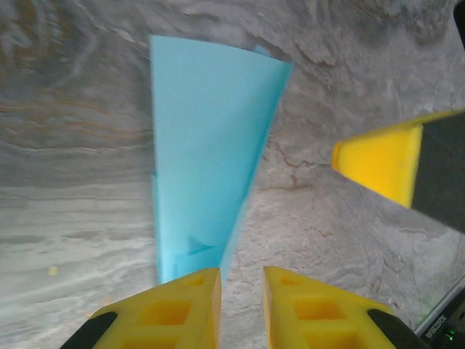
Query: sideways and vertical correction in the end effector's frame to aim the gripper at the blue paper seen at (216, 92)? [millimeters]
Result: Move 13 mm to the left and 46 mm up.
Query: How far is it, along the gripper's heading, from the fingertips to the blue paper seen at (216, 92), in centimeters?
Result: Still 8.7 cm.
